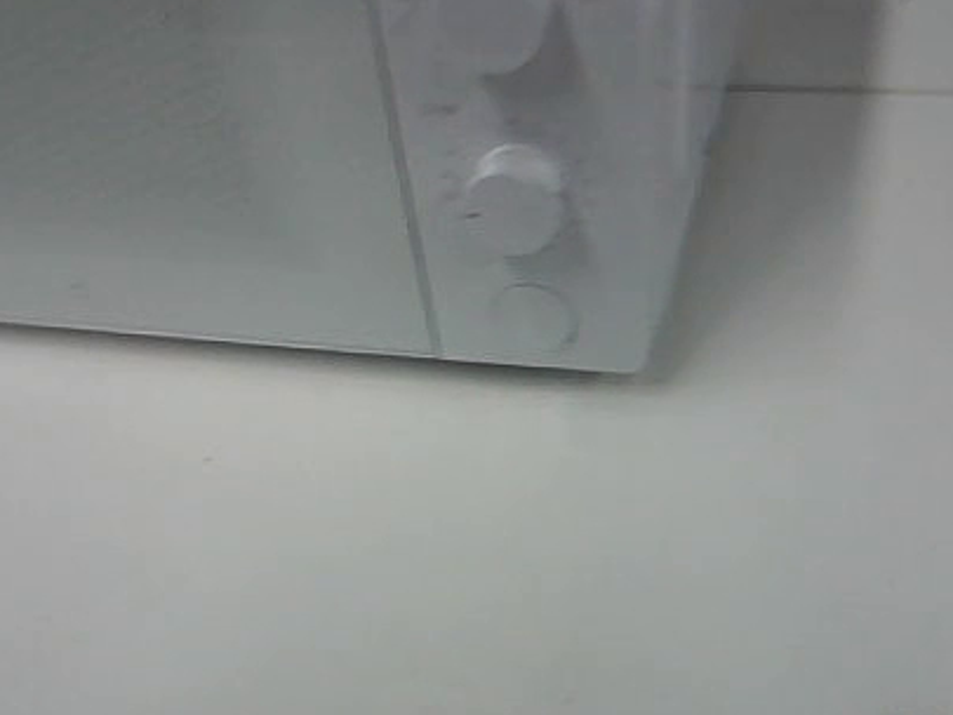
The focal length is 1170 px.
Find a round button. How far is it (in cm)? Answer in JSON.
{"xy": [516, 191], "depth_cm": 41.3}
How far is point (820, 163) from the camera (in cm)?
59.3
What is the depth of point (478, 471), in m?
0.480
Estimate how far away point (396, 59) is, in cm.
40.4
